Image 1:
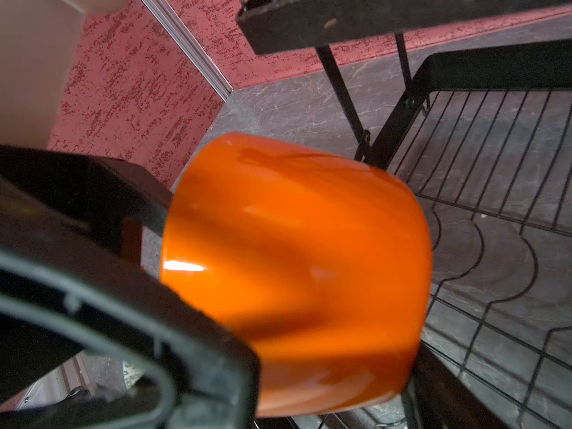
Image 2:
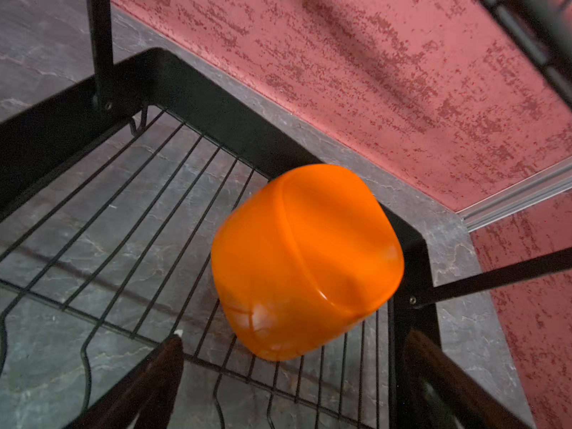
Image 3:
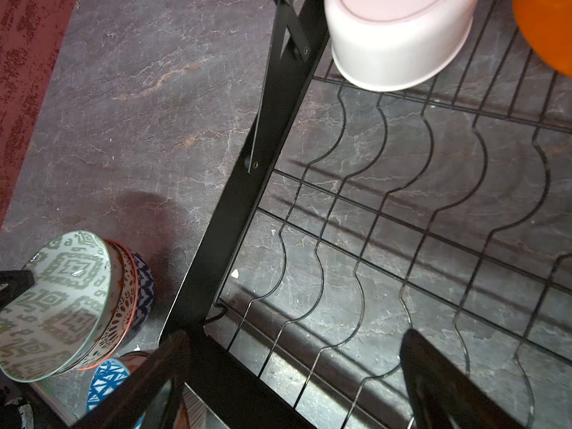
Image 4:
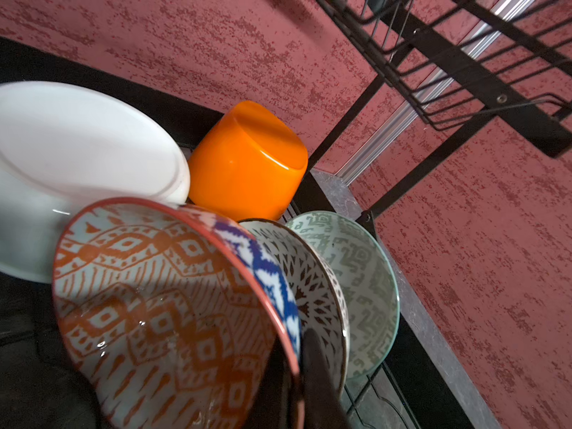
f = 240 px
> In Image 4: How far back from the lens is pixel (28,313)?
136 millimeters
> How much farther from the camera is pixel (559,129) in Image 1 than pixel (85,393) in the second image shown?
100 millimeters
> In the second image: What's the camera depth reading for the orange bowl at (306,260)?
114 millimeters
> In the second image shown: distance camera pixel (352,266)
126 millimeters
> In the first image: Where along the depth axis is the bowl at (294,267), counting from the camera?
66 millimeters
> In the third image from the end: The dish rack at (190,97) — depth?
193 millimeters
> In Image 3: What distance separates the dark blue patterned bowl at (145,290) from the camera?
257 millimeters
